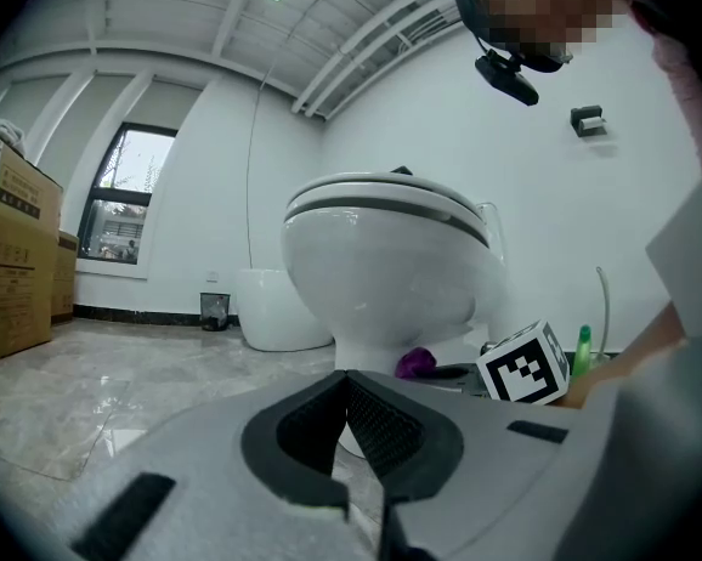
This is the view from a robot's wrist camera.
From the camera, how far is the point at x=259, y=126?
roughly 1486 mm
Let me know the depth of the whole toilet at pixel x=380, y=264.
roughly 194 mm
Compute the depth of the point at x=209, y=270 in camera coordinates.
roughly 1246 mm
